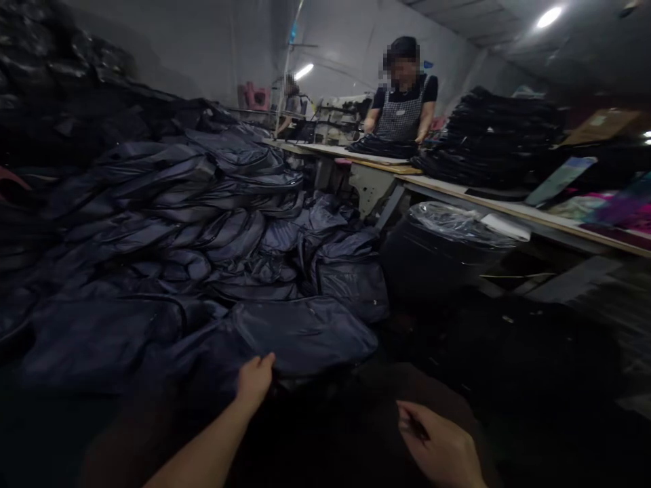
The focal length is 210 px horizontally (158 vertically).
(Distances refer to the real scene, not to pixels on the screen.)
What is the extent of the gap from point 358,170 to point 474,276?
902mm

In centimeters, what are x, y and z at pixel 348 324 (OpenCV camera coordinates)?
(8.2, 38.7, 77.8)

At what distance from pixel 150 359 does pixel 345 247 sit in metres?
0.898

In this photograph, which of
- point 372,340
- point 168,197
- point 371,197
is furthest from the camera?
point 371,197

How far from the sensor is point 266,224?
1155mm

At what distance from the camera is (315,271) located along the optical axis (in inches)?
40.59

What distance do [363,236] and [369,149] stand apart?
702 mm

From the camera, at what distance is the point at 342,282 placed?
3.434ft

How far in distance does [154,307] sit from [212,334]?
12.88 inches

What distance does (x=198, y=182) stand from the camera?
0.941 meters

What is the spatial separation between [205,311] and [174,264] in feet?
1.321

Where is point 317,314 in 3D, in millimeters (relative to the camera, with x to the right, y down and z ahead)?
(-33, 351, 794)

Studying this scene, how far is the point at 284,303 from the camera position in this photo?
0.752 meters

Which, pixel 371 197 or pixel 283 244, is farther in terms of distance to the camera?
pixel 371 197

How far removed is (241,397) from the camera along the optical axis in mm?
358

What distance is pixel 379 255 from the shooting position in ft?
3.689

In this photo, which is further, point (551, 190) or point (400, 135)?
point (400, 135)

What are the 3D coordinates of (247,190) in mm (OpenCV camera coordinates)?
(-390, -353, 1045)

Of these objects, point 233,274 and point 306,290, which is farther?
point 306,290

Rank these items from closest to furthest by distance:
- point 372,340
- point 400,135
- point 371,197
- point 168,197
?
1. point 372,340
2. point 168,197
3. point 371,197
4. point 400,135

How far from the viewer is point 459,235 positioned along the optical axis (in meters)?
0.794

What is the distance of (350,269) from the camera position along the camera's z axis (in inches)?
42.56

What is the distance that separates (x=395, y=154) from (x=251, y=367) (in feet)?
4.864
